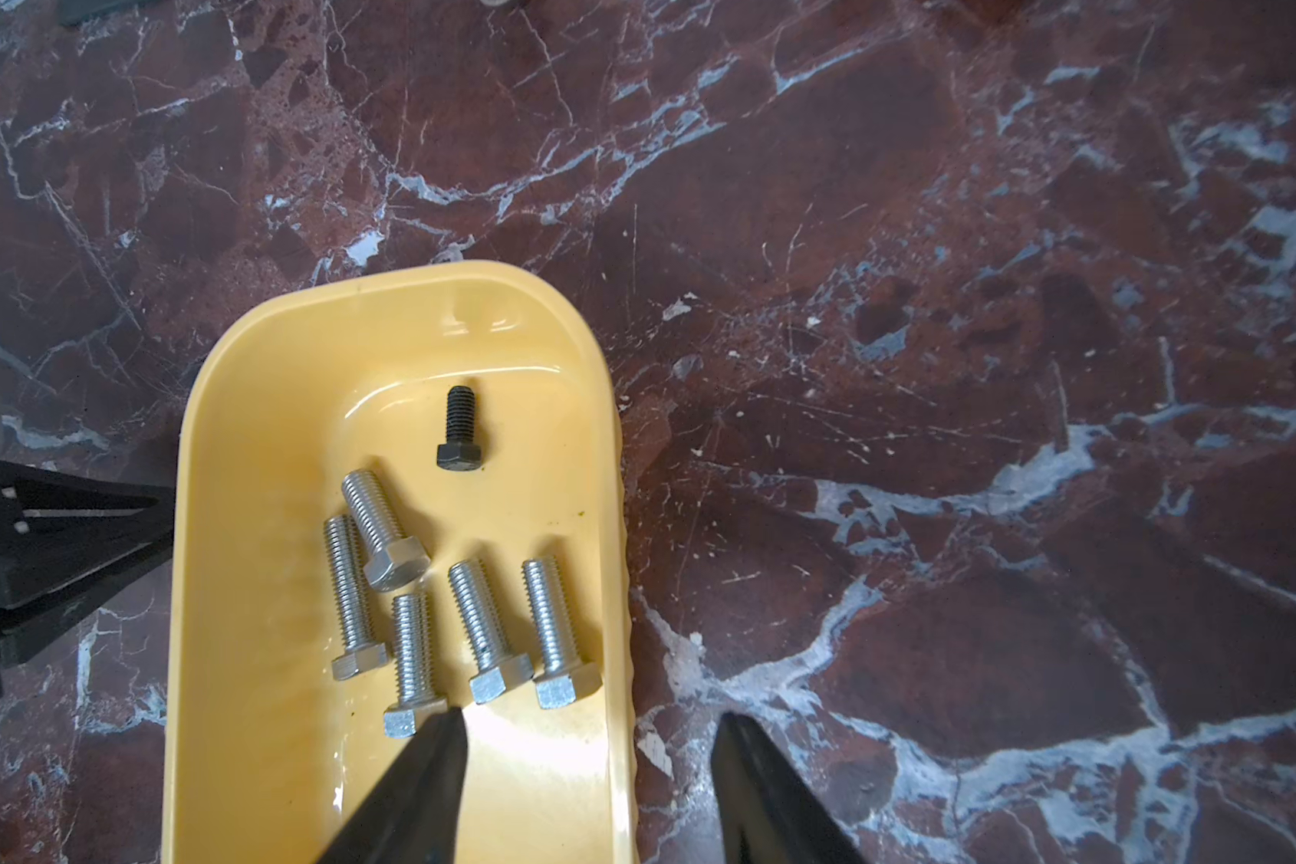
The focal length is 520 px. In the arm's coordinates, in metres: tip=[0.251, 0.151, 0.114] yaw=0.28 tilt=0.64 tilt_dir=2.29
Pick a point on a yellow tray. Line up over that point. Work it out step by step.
Yellow tray: pixel (329, 374)
Where the gripper would land: (638, 663)
Error right in the picture ≈ -0.144 m
Error up in the picture ≈ 0.089 m
Picture right, in the arm's axes = (cos(yaw), sin(yaw)) = (cos(0.28), sin(0.28)) = (0.961, 0.276)
Picture up, in the arm's axes = (-sin(yaw), cos(yaw)) = (-0.276, 0.961)
Move = error right * picture right + error up * picture up = -0.144 * (0.961, 0.276) + 0.089 * (-0.276, 0.961) = (-0.163, 0.046) m
New position = tip + move = (0.251, 0.151) + (-0.163, 0.046) = (0.088, 0.197) m
Distance to move = sqrt((-0.163)^2 + 0.046^2) = 0.169 m
Lined up before moving (within 0.02 m)? 0.169 >= 0.02, so no
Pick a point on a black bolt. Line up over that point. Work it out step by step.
Black bolt: pixel (457, 458)
Where the gripper would land: (638, 663)
Error right in the picture ≈ -0.084 m
Error up in the picture ≈ 0.055 m
Picture right, in the arm's axes = (cos(yaw), sin(yaw)) = (cos(0.28), sin(0.28)) = (0.961, 0.276)
Picture up, in the arm's axes = (-sin(yaw), cos(yaw)) = (-0.276, 0.961)
Move = error right * picture right + error up * picture up = -0.084 * (0.961, 0.276) + 0.055 * (-0.276, 0.961) = (-0.096, 0.030) m
New position = tip + move = (0.251, 0.151) + (-0.096, 0.030) = (0.155, 0.181) m
Distance to move = sqrt((-0.096)^2 + 0.030^2) = 0.101 m
Lined up before moving (within 0.02 m)? 0.101 >= 0.02, so no
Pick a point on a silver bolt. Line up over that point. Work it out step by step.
Silver bolt: pixel (508, 668)
Where the gripper would land: (638, 663)
Error right in the picture ≈ -0.057 m
Error up in the picture ≈ -0.019 m
Picture right, in the arm's axes = (cos(yaw), sin(yaw)) = (cos(0.28), sin(0.28)) = (0.961, 0.276)
Picture up, in the arm's axes = (-sin(yaw), cos(yaw)) = (-0.276, 0.961)
Move = error right * picture right + error up * picture up = -0.057 * (0.961, 0.276) + (-0.019) * (-0.276, 0.961) = (-0.050, -0.034) m
New position = tip + move = (0.251, 0.151) + (-0.050, -0.034) = (0.201, 0.117) m
Distance to move = sqrt((-0.050)^2 + (-0.034)^2) = 0.060 m
Lined up before moving (within 0.02 m)? 0.060 >= 0.02, so no
